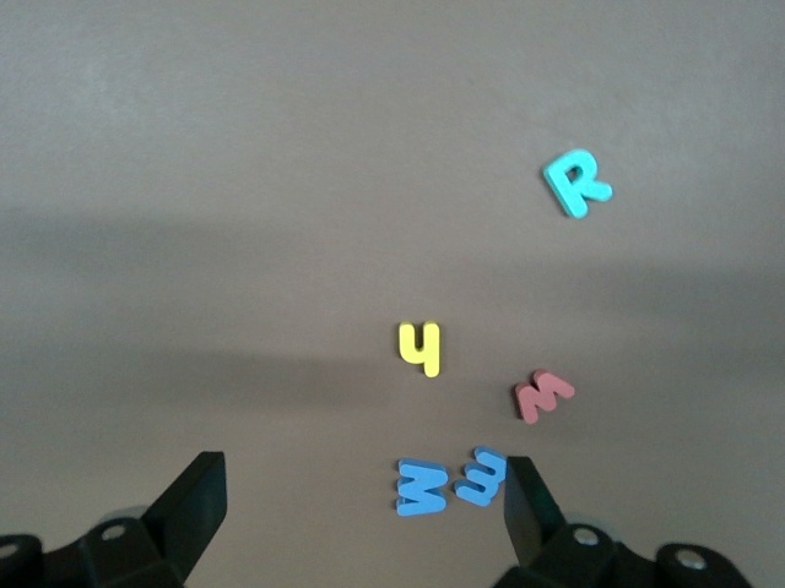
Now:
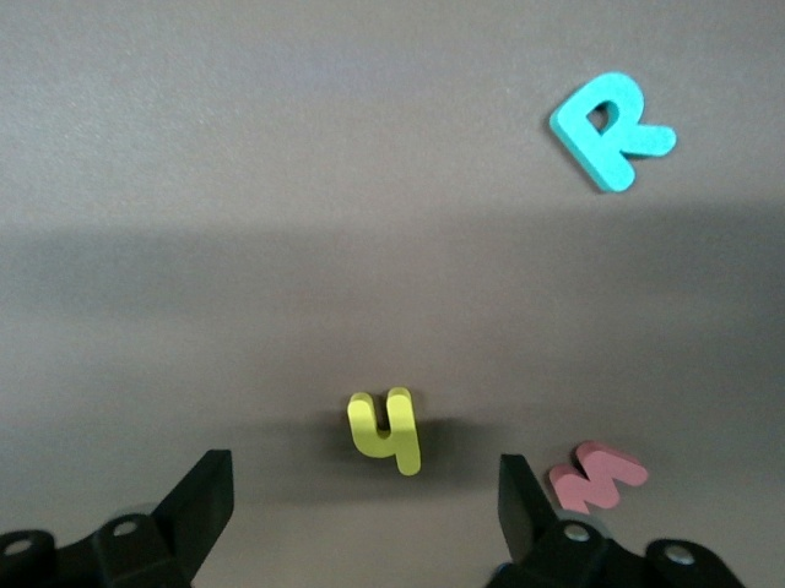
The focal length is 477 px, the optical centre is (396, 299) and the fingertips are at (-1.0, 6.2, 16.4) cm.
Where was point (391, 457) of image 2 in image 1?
[420, 364]
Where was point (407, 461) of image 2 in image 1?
[431, 367]
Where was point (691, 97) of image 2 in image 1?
[623, 170]
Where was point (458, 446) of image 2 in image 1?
[462, 363]
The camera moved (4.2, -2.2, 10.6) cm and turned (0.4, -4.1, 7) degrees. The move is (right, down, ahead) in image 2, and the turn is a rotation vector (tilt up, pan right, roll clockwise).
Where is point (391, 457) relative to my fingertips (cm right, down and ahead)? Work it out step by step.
In image 1: (420, 364)
Lens distortion: small
Corrected for the turn = (420, 364) rotated by (-0.4, 4.1, -7) degrees = (462, 362)
Disparity in y = 362 - 457 = -95 px
Pixels from centre = 362 - 299 = 63 px
Depth = (focal length * move down - pixels from centre * move ahead) / disparity = (477 * (-2.2) - 63 * 10.6) / (-95) = (-1049.4 - 667.8) / (-95) = -1717.2 / (-95) = 18.1 cm
Right of the camera = (x - centre x) * depth / focal length = (391 - 396) * 18.1 / 477 = -0.2 cm
Down from the camera = (y - centre y) * depth / focal length = (457 - 299) * 18.1 / 477 = 6.0 cm
From the fingertips = (right, down, depth) - fingertips = (-0.2, 6.0, 18.1) - (-1.0, 6.2, 16.4) = (0.8, -0.2, 1.7) cm
If I closed now, would that point be between the fingertips? no
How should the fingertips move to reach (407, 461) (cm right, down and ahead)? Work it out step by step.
In image 1: (431, 367)
Lens distortion: small
Corrected for the turn = (431, 367) rotated by (-0.4, 4.1, -7) degrees = (474, 364)
Disparity in y = 364 - 461 = -97 px
Pixels from centre = 364 - 299 = 65 px
Depth = (focal length * move down - pixels from centre * move ahead) / disparity = (477 * (-2.2) - 65 * 10.6) / (-97) = (-1049.4 - 689) / (-97) = -1738.4 / (-97) = 17.9 cm
Right of the camera = (x - centre x) * depth / focal length = (407 - 396) * 17.9 / 477 = 0.4 cm
Down from the camera = (y - centre y) * depth / focal length = (461 - 299) * 17.9 / 477 = 6.1 cm
From the fingertips = (right, down, depth) - fingertips = (0.4, 6.1, 17.9) - (-1.0, 6.2, 16.4) = (1.4, -0.1, 1.5) cm
If I closed now, would that point be between the fingertips? maybe
